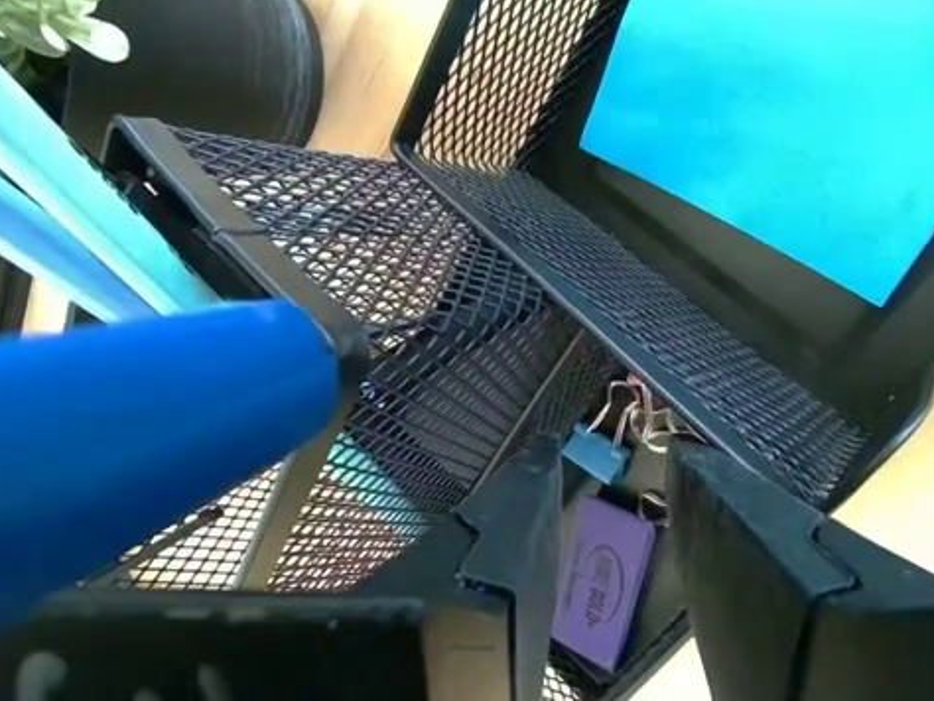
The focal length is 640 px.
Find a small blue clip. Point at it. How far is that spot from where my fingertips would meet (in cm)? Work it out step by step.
Where the fingertips would meet: pixel (596, 465), depth: about 11.0 cm
Small blue clip: pixel (592, 459), depth: about 15.9 cm
Ahead = object depth - fingertip depth = 15.9 - 11.0 = 4.9 cm
Right of the fingertips: about 0.3 cm
Down from the fingertips: about 0.7 cm
Total distance = sqrt(ahead^2 + right^2 + down^2) = sqrt(4.9^2 + 0.3^2 + 0.7^2) = 5.0 cm
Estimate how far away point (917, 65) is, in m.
0.112
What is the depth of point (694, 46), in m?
0.130
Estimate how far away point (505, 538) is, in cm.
7.0
